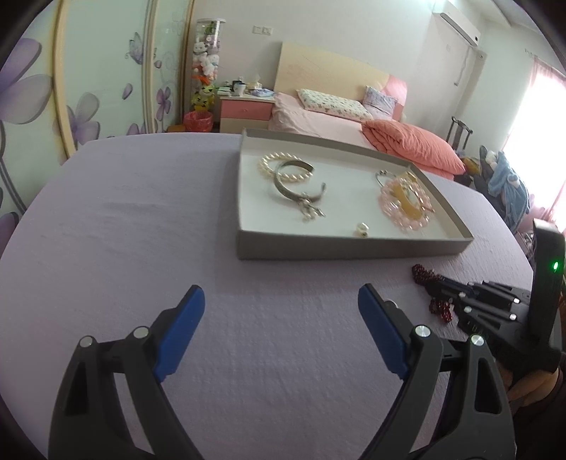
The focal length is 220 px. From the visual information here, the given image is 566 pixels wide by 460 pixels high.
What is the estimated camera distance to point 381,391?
0.391 feet

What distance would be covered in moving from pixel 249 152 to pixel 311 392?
29.6 centimetres

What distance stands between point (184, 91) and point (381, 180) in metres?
2.090

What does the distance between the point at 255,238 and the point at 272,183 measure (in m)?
0.117

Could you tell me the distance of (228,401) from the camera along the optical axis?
0.104 meters

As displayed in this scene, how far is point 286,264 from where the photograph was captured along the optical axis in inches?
7.35

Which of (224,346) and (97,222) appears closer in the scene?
(224,346)

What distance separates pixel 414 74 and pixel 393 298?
2.860m

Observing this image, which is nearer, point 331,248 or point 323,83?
point 331,248

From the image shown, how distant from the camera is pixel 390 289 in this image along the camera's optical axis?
0.188 meters

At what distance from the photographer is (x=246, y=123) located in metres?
1.736

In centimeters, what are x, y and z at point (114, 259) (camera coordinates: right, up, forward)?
(-15.0, -2.6, 15.0)

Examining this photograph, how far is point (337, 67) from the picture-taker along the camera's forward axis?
1.645 m

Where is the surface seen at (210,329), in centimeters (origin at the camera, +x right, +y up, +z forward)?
(-5.0, -6.9, 13.5)

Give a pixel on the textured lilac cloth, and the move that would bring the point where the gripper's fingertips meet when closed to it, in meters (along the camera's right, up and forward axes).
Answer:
(124, 219), offset (-0.162, 0.046, 0.050)

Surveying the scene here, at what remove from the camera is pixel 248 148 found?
0.303 m

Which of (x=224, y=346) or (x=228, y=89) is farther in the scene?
(x=228, y=89)

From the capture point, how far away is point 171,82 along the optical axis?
1291 millimetres
